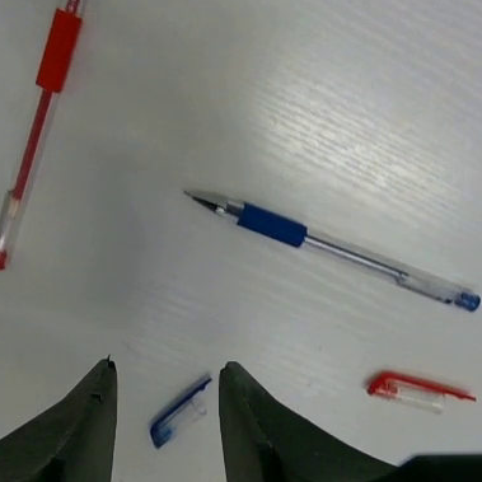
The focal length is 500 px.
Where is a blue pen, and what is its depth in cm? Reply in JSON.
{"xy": [251, 216], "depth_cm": 21.4}
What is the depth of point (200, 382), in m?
0.25
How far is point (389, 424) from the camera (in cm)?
25.3
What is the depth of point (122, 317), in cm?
24.3
